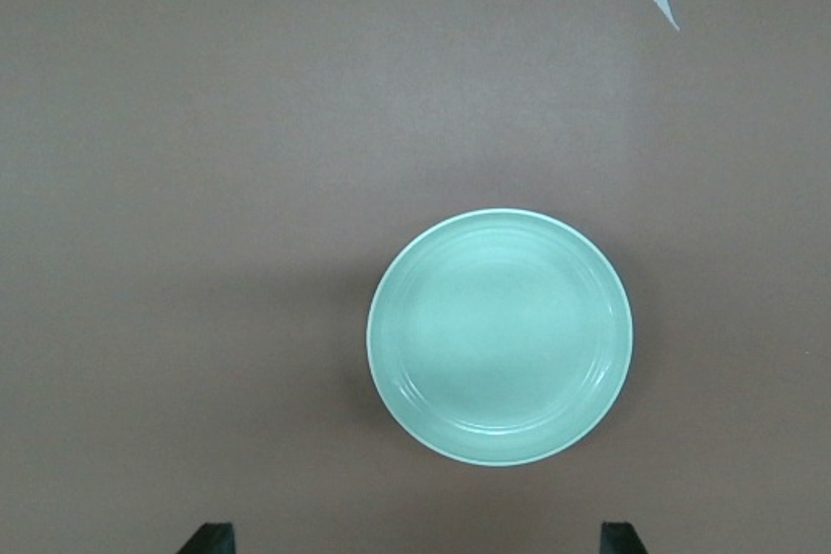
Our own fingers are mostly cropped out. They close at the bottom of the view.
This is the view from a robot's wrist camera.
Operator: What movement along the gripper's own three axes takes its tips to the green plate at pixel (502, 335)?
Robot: Right 0.043 metres; up 0.010 metres; forward 0.316 metres
